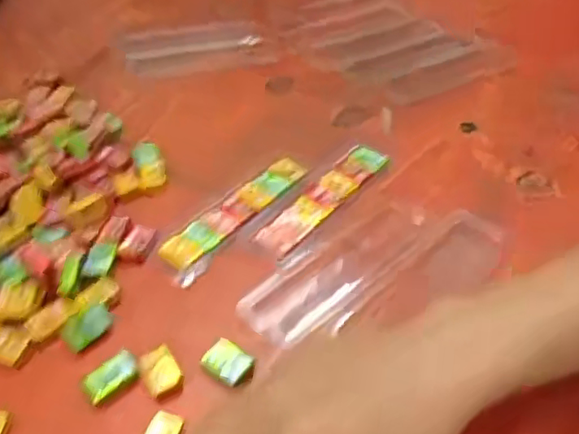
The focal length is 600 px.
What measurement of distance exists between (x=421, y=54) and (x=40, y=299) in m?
0.372

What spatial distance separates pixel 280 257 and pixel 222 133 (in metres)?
0.172

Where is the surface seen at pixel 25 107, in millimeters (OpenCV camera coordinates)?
(-216, -89, 491)

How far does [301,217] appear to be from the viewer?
1.325 ft

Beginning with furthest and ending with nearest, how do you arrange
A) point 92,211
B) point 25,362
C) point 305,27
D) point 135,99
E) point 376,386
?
point 305,27 > point 135,99 > point 92,211 > point 25,362 > point 376,386

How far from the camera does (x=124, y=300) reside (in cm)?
36.2

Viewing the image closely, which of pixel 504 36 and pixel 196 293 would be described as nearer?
pixel 196 293

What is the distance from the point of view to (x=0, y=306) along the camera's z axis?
0.351m

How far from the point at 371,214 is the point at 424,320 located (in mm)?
151

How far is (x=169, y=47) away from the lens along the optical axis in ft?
1.858

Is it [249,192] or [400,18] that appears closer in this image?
[249,192]

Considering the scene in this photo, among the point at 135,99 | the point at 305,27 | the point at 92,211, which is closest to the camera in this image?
the point at 92,211

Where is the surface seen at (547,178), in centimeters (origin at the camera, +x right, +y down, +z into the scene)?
(18.4, -2.8, 42.9)

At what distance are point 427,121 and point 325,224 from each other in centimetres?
14.3

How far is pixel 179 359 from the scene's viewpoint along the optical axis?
13.16 inches

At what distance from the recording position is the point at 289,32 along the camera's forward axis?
1.922 feet

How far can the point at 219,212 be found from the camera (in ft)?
1.333

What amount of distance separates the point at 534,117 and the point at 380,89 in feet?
0.413

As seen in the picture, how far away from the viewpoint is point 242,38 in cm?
57.2

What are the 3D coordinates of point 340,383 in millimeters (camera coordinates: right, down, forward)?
(20, 67, 241)

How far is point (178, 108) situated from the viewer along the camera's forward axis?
0.518 metres

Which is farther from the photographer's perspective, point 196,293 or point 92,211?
point 92,211

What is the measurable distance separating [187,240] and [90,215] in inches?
2.85
